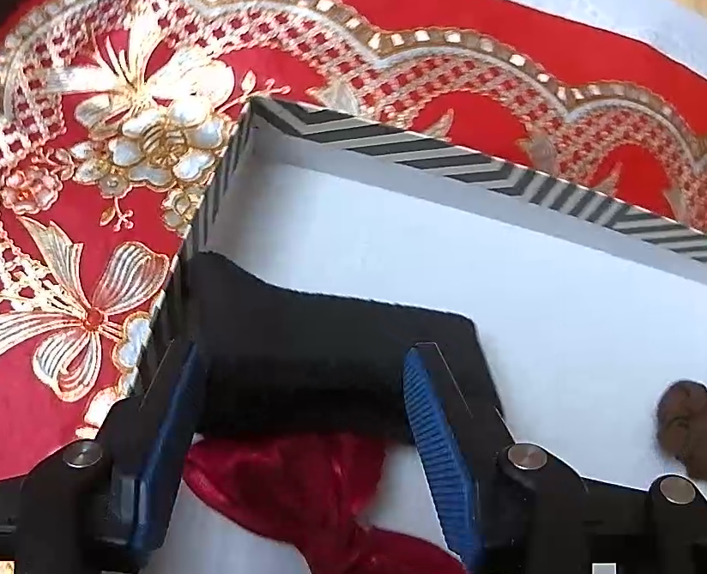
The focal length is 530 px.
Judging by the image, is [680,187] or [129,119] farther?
[680,187]

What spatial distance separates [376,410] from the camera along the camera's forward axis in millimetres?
161

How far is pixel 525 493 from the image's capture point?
7.6 centimetres

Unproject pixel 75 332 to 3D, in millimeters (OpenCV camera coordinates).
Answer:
(-101, 19, 174)

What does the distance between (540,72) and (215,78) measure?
0.576ft

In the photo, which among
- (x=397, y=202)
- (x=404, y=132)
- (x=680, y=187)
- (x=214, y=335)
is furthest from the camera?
(x=680, y=187)

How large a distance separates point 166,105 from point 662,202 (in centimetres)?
28.0

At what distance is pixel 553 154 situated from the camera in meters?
0.255

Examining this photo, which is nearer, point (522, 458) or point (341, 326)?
point (522, 458)

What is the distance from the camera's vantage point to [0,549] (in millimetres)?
64

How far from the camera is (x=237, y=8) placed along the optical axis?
0.235m

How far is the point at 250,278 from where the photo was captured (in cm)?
16.1

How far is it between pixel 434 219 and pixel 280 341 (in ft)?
0.370

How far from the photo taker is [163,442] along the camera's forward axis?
84mm

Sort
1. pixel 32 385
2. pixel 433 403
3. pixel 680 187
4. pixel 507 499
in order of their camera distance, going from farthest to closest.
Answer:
pixel 680 187 > pixel 32 385 > pixel 433 403 > pixel 507 499

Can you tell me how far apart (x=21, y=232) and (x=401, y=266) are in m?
0.158

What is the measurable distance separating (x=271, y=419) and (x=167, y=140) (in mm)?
139

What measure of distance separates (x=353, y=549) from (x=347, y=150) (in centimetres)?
15.3

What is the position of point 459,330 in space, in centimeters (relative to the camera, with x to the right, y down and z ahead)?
(3.8, 1.6, 18.5)

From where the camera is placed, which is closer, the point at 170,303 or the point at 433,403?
the point at 433,403

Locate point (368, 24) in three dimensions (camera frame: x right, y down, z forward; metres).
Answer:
(0.010, -0.133, 0.247)

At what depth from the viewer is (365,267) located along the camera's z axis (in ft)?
0.706

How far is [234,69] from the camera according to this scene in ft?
0.762
